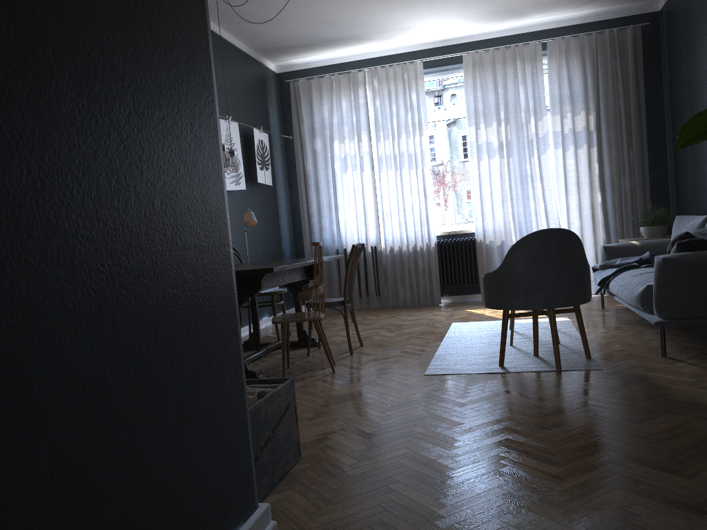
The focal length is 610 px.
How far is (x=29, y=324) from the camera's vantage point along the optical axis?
102 centimetres

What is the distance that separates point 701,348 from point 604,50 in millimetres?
3952

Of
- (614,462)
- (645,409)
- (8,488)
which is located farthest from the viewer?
(645,409)

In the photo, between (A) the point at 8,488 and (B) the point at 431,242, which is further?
(B) the point at 431,242

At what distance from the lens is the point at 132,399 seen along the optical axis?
1.28 m

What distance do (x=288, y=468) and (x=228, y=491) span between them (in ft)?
2.14

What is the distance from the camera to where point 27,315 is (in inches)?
40.0

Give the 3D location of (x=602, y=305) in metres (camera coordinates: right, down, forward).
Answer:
(2.30, 0.28, 5.65)

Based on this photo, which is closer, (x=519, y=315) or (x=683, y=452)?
(x=683, y=452)

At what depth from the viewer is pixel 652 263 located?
477 centimetres

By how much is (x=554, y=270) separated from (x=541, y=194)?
3.49m

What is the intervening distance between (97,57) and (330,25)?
5.31 metres

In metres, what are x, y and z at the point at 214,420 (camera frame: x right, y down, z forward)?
(-0.37, 0.38, 1.61)

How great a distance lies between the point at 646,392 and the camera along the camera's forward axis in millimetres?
2906

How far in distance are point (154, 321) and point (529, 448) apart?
1563mm

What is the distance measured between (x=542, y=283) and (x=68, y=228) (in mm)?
2817

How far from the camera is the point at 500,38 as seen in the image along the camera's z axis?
22.4 feet

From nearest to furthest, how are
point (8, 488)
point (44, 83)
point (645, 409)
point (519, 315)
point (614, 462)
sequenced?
point (8, 488) → point (44, 83) → point (614, 462) → point (645, 409) → point (519, 315)

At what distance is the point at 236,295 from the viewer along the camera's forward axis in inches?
70.5

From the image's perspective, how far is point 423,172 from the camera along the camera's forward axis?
6.94 metres

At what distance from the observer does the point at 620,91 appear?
6391 millimetres

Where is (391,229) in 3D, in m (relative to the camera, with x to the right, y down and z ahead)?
(0.44, -0.52, 7.09)

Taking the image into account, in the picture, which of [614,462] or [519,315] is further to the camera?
[519,315]
